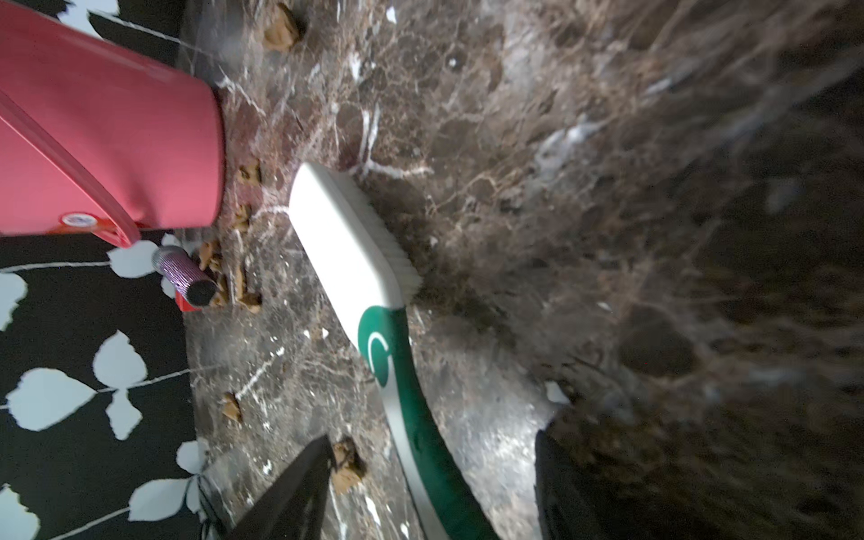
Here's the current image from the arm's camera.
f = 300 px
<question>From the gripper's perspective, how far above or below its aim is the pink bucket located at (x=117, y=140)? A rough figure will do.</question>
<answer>To line the gripper up with the pink bucket in its own frame, it must move 7 cm up.</answer>
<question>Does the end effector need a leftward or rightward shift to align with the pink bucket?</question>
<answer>Horizontally, the pink bucket is offset from the gripper to the left.</answer>
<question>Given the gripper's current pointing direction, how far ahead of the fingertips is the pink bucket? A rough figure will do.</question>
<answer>To be level with the pink bucket, the gripper must still advance 22 cm.</answer>
